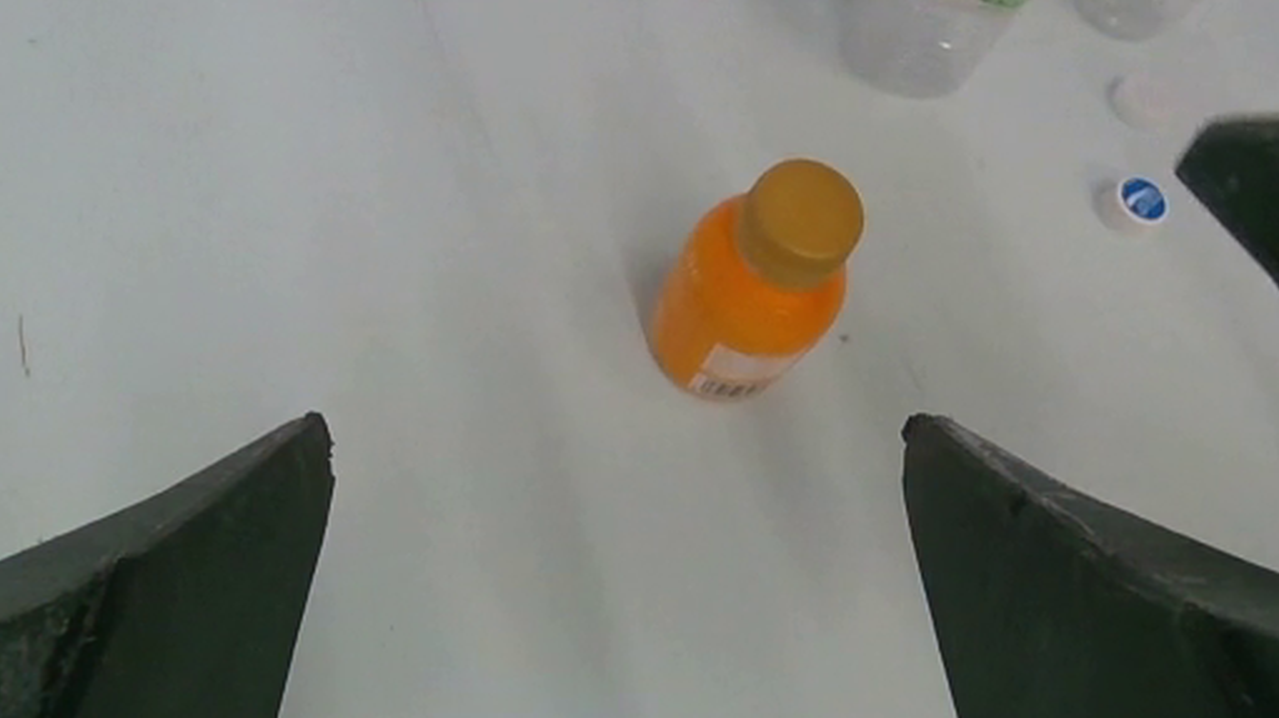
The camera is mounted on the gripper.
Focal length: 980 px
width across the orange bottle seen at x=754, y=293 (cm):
6.0
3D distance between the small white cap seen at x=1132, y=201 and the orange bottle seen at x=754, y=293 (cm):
26.0
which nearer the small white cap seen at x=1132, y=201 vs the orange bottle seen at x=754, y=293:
orange bottle
